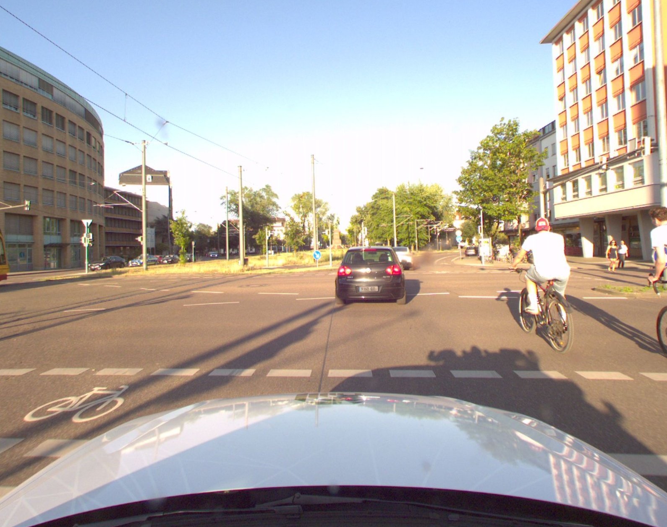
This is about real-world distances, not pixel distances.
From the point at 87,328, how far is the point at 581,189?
134ft

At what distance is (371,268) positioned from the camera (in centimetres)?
942

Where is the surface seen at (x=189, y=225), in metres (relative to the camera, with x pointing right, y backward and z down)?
(-14.26, -39.59, -3.79)

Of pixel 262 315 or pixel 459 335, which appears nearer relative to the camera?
pixel 459 335

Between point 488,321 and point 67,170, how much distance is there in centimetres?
6418

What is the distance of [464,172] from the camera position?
162 feet

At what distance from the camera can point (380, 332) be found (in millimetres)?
6993

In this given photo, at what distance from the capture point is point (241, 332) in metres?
7.15

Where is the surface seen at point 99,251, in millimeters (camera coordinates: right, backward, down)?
(-41438, -70944, -2204)

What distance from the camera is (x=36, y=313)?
10289 millimetres

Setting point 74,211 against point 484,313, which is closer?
point 484,313

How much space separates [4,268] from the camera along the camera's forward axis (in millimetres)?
21887

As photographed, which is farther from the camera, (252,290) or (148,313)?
(252,290)

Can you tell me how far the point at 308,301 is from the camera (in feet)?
36.1

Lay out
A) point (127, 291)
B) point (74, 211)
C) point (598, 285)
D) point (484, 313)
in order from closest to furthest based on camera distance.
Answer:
point (484, 313) → point (598, 285) → point (127, 291) → point (74, 211)

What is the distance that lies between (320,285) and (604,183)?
31.5 m

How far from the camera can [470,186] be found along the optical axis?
1971 inches

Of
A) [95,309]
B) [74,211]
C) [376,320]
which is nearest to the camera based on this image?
[376,320]

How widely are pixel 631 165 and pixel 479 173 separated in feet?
64.5

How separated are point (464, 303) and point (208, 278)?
1519cm

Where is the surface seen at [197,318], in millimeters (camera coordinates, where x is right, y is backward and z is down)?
(-2929, -8788, 1149)

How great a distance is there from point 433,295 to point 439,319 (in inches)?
139

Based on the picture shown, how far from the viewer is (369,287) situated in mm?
9389
